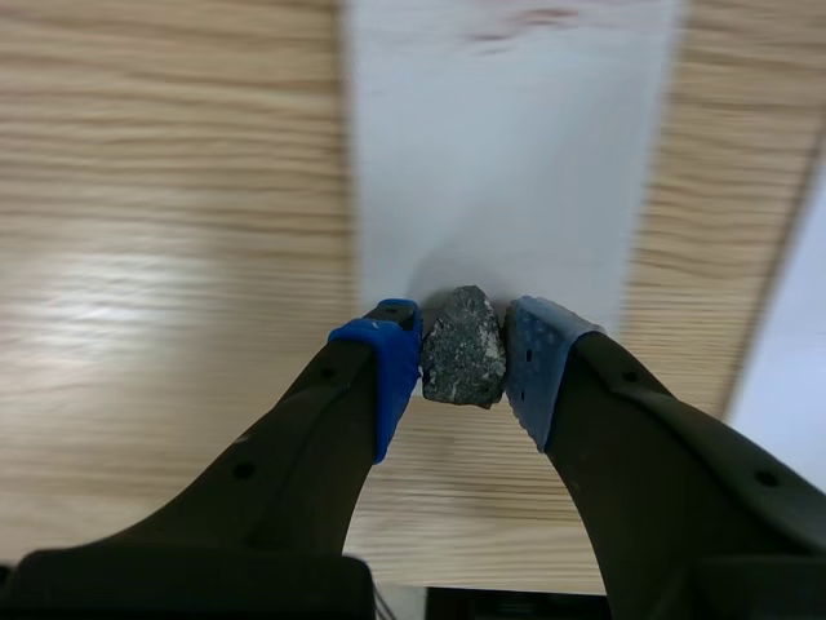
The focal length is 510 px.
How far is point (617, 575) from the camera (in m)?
0.09
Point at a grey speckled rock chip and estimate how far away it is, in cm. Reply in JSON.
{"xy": [463, 346], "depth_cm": 12.7}
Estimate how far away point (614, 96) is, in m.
0.10
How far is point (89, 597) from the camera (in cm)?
4.7
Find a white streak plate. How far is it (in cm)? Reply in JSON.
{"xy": [516, 155], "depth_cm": 10.2}
